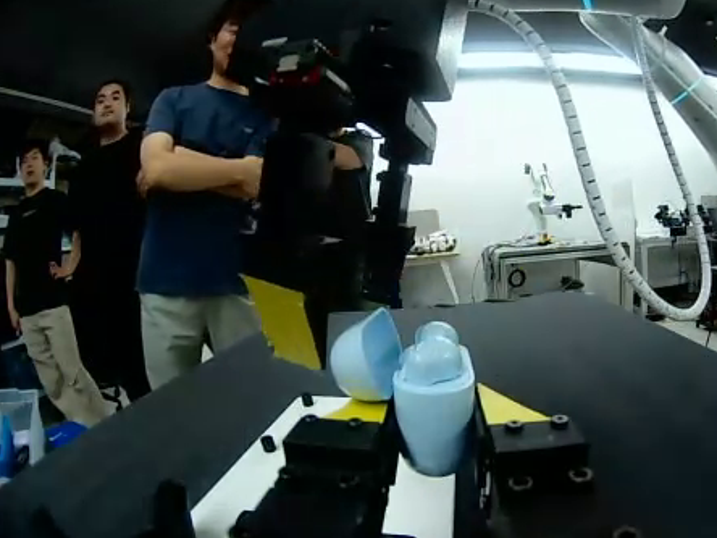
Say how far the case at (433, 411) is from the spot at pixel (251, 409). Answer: 30.5 centimeters
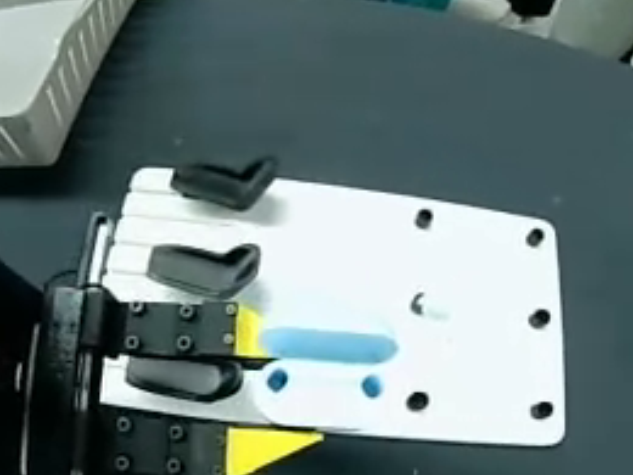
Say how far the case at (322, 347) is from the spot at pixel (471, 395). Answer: 15.4 centimeters
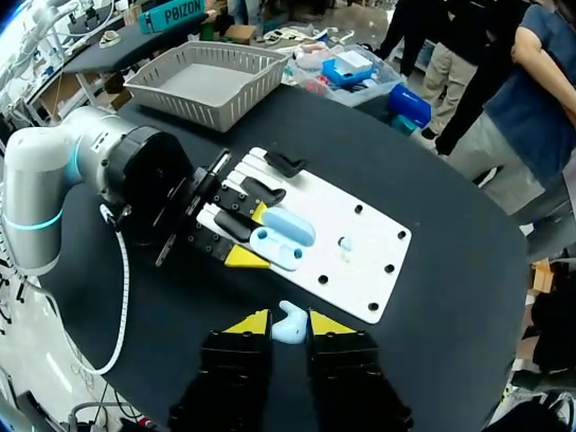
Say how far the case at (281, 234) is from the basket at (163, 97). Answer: 40.1 centimeters
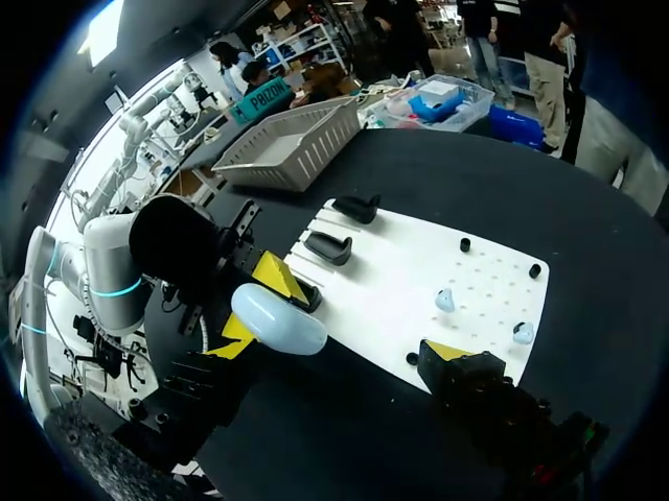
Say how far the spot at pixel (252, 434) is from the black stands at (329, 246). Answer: 24.5 centimeters
